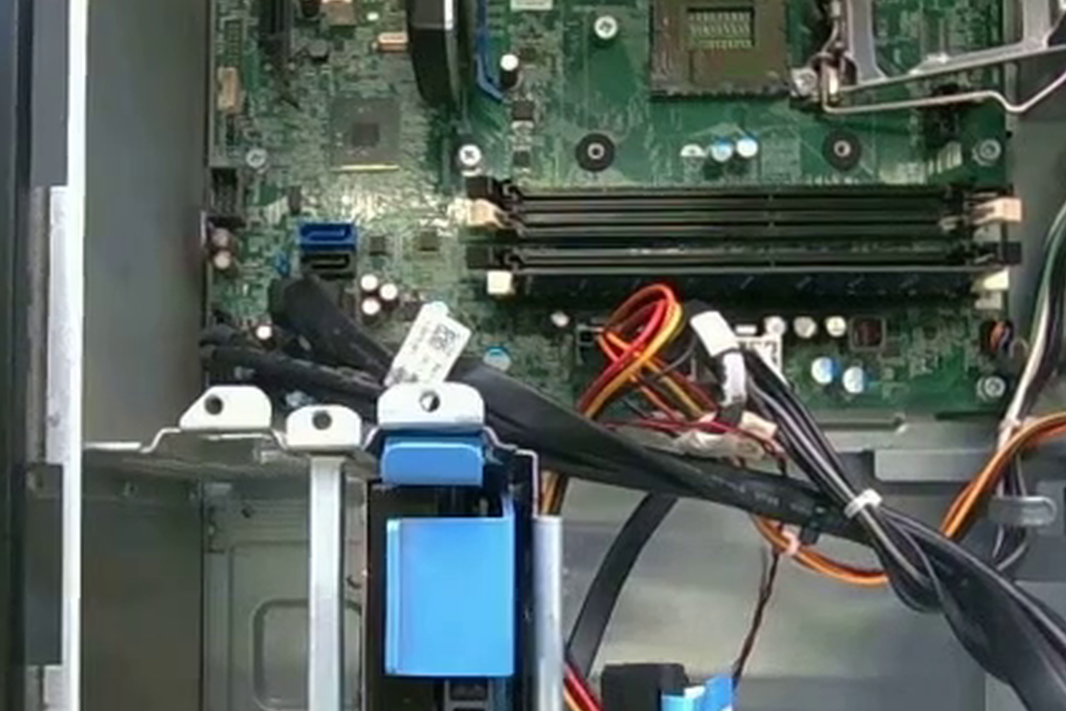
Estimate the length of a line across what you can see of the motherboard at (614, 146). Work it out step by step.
Physical size ≈ 24.2 cm
Endpoints: (212, 146), (1006, 146)
Apparent size = 1006 − 212 = 794 px
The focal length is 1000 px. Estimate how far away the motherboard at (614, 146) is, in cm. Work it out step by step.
Depth = focal length × physical size ÷ apparent size = 1000 × 24.2 ÷ 794 = 30.5 cm
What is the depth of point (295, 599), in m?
0.321
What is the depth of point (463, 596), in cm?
16.4
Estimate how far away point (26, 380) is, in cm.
15.5
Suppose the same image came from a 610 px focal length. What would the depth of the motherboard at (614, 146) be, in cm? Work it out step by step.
Depth = focal length × physical size ÷ apparent size = 610 × 24.2 ÷ 794 = 18.6 cm
